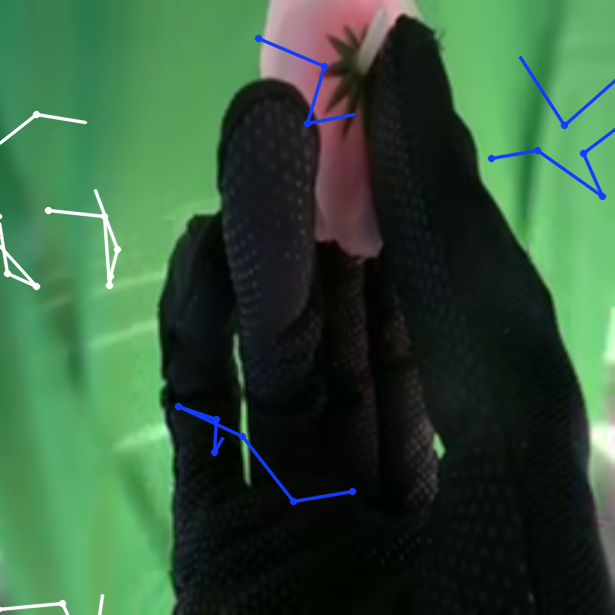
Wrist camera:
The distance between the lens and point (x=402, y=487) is 10 centimetres.
